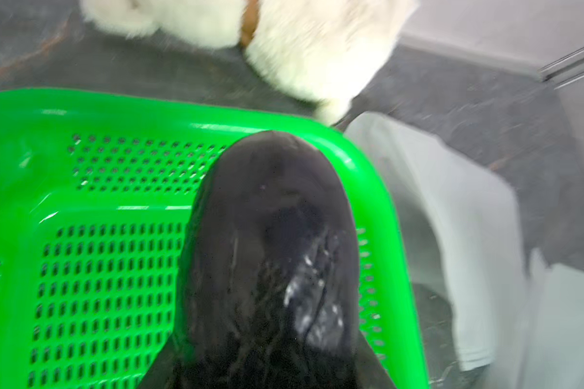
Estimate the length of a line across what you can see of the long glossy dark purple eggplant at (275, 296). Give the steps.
Real size ≈ 4.2 cm
Opposite edges: (177, 295), (357, 297)
Size in pixels = √((357 − 177)² + (297 − 295)²) = 180 px
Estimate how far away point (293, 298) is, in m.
0.068
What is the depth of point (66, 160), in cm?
19.4
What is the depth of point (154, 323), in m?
0.227
